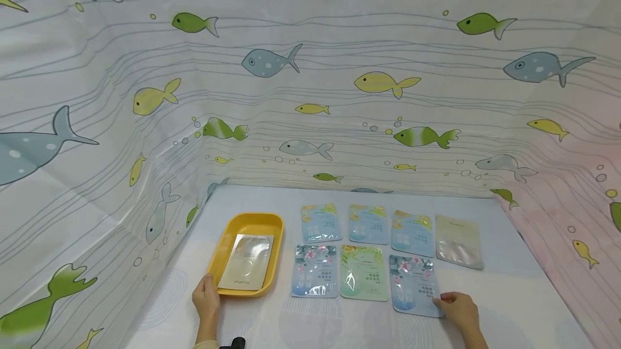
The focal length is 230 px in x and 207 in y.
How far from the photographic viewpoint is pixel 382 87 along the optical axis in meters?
0.55

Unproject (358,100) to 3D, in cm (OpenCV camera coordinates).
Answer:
(11.1, -20.8, 57.9)

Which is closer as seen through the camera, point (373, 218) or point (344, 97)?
point (344, 97)

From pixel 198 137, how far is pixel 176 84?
0.16 meters

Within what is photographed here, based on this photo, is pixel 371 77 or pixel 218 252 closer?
pixel 371 77

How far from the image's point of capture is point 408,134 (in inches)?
24.74

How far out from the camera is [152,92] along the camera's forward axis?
19.27 inches

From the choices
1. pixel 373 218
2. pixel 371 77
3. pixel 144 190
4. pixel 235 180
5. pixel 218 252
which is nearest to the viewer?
pixel 144 190

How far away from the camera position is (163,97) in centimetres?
51.9

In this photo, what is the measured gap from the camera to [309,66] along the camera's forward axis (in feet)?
1.75

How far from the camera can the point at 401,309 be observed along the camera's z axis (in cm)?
53.2

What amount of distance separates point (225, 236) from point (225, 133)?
320 mm

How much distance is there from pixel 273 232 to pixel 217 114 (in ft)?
1.35

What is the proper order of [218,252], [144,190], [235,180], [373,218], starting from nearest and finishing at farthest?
[144,190]
[218,252]
[373,218]
[235,180]

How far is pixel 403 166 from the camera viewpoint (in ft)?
2.35

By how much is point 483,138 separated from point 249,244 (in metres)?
0.73

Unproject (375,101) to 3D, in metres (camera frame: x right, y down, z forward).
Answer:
(0.154, -0.206, 0.577)

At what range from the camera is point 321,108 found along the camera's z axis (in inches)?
23.77

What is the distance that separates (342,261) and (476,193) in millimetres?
539

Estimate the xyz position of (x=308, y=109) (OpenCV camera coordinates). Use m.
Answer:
(-0.016, -0.194, 0.606)

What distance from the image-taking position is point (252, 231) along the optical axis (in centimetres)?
67.6

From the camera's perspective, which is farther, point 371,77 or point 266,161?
point 266,161

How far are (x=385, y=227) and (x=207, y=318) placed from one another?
518 mm
